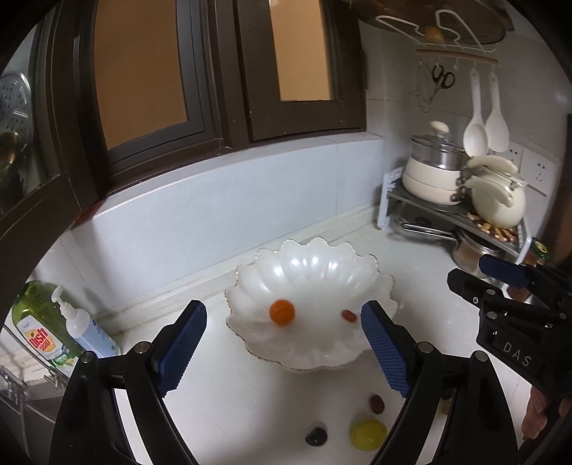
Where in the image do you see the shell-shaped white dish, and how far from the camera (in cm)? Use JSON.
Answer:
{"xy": [311, 279], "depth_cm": 44.5}

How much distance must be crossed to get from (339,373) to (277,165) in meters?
0.38

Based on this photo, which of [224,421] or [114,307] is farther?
[114,307]

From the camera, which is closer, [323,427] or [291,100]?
[323,427]

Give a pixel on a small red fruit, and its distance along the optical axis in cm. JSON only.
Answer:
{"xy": [349, 315], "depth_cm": 35.2}

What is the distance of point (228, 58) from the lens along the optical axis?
11.83 inches

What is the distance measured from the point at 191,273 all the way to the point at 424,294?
48.5 cm

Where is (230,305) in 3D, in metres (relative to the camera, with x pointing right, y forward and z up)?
(-0.086, 0.341, -0.102)

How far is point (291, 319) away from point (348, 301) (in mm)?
114

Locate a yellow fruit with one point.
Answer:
[368, 433]

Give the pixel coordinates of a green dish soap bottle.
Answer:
(39, 326)

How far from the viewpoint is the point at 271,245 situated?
48.7 cm

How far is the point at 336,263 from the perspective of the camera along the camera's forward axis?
441 mm

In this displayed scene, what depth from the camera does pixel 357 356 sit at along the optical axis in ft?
0.81

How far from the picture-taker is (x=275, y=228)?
1.548ft

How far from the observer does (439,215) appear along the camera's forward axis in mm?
403

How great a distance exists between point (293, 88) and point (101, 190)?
466 mm

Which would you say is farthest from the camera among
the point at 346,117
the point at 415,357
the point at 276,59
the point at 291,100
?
the point at 346,117

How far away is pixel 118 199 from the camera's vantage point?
29.1 centimetres

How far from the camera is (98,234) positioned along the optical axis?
0.28m

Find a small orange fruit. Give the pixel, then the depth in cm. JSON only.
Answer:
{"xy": [281, 312], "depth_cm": 35.2}

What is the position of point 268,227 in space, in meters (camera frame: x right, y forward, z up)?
(-0.031, 0.462, 0.032)

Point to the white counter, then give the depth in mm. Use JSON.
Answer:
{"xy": [222, 390], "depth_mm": 276}
